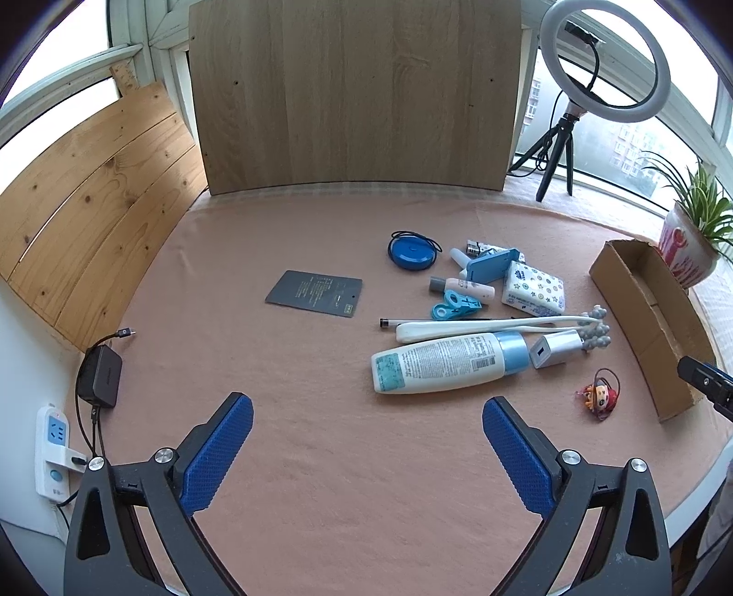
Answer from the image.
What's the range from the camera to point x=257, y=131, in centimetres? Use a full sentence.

Point x=257, y=131 lies at roughly 37.2 cm from the camera.

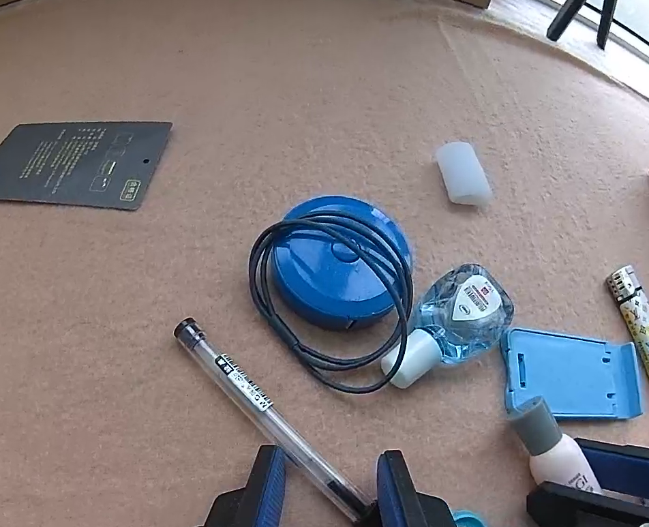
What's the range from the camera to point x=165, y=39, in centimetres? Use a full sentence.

Point x=165, y=39 lies at roughly 21.8 cm from the camera.

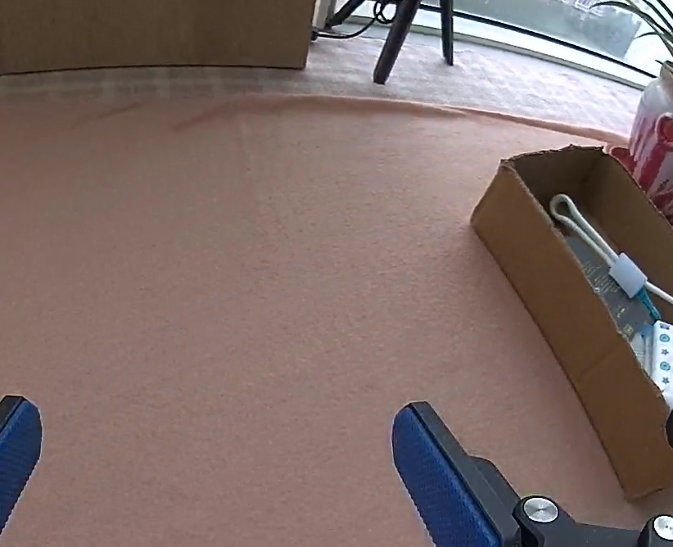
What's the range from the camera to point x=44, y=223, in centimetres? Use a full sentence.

Point x=44, y=223 lies at roughly 27.7 cm from the camera.

